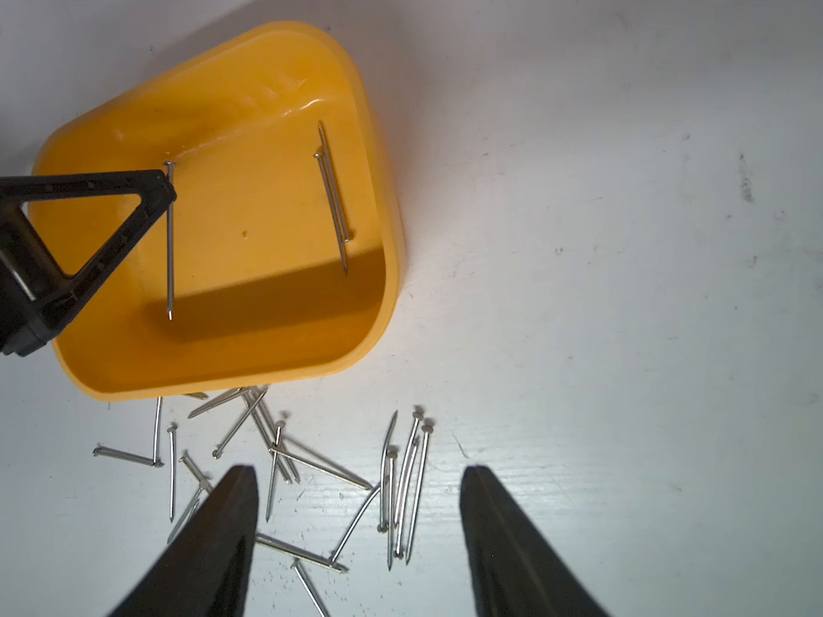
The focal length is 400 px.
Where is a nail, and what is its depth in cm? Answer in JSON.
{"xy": [429, 426], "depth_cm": 24.0}
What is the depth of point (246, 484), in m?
0.09
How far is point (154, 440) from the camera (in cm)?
31.6
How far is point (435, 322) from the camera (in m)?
0.24
